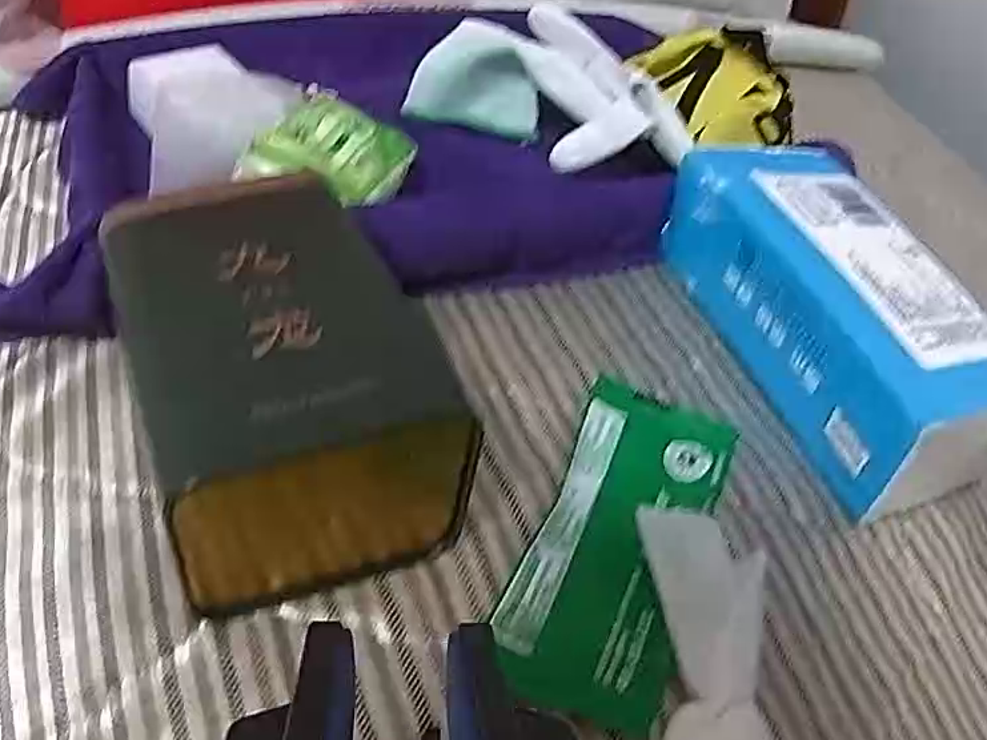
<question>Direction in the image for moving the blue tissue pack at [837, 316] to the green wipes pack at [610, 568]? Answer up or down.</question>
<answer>Down</answer>
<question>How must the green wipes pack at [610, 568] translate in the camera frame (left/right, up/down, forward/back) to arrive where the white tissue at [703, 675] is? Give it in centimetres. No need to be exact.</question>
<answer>Right: 2 cm; down: 3 cm; back: 3 cm</answer>
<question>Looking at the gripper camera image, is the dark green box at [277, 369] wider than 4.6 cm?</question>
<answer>Yes</answer>
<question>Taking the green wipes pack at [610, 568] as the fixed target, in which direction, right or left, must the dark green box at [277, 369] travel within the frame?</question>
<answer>Right</answer>
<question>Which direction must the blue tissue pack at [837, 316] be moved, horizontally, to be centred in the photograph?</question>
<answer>Left</answer>
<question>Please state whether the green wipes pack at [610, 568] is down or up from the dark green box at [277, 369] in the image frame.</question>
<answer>Down</answer>
